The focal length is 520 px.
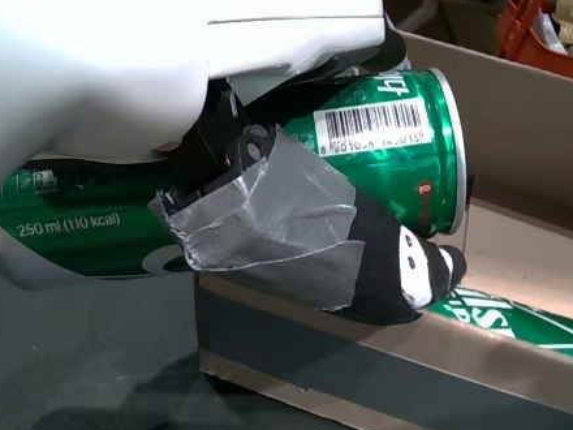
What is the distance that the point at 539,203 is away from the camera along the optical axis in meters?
0.379

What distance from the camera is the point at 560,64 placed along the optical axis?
1.090 meters

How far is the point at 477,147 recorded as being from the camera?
0.370 meters

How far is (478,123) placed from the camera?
0.355m

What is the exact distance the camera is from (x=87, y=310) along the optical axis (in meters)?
0.277

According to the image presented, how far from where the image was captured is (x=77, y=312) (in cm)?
27.6
